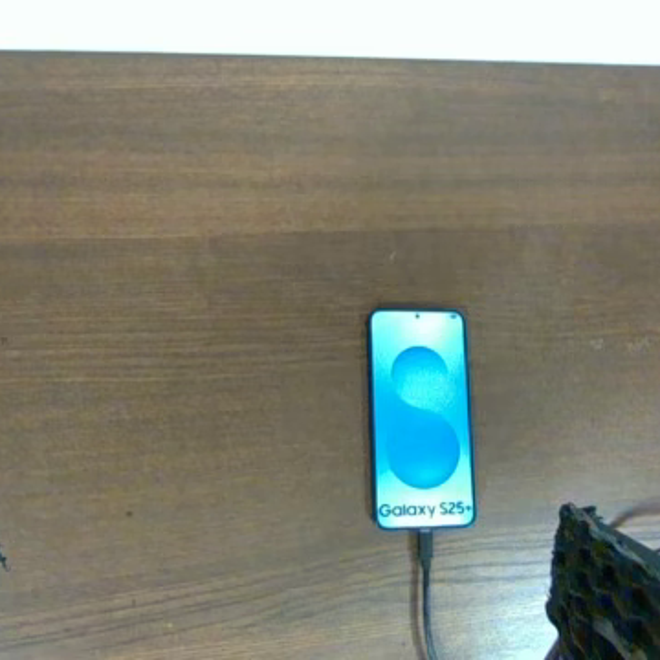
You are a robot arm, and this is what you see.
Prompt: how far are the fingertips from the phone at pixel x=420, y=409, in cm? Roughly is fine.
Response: Close to 36 cm.

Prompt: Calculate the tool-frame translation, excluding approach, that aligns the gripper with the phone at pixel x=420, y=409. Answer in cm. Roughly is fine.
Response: It's 10 cm to the right and 17 cm down.

